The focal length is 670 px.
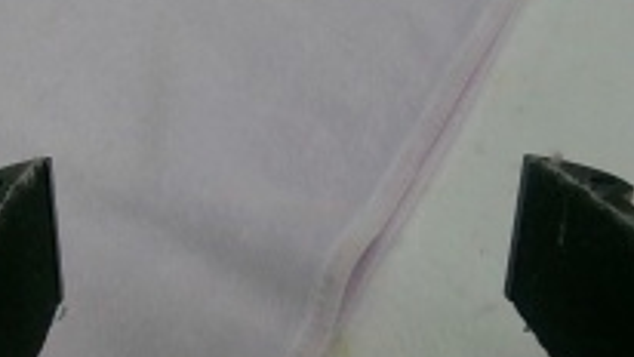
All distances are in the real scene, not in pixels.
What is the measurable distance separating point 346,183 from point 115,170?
6.8cm

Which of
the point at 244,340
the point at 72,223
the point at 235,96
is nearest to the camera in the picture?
the point at 244,340

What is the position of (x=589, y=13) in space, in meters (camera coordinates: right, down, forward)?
(0.090, -0.056, 0.241)

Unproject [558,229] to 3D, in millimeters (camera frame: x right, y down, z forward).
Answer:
(31, 7, 93)

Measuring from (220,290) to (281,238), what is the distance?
22mm

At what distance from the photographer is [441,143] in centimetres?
20.2

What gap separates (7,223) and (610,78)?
0.629 feet

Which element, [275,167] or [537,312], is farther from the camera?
[275,167]

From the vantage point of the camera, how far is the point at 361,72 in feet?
0.727

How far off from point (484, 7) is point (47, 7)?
0.162m

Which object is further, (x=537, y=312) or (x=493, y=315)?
(x=493, y=315)

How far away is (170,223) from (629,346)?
127mm

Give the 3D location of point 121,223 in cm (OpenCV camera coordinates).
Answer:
(-5.5, 1.3, 18.2)

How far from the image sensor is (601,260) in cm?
8.5

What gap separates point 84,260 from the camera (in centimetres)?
17.4

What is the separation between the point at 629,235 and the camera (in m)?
0.081

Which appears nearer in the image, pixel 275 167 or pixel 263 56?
pixel 275 167

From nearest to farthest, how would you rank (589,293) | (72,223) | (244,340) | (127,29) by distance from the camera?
(589,293) → (244,340) → (72,223) → (127,29)

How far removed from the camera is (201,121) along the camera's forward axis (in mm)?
207

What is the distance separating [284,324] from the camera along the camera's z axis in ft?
0.535

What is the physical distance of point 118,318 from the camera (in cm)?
16.3

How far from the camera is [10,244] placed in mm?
82
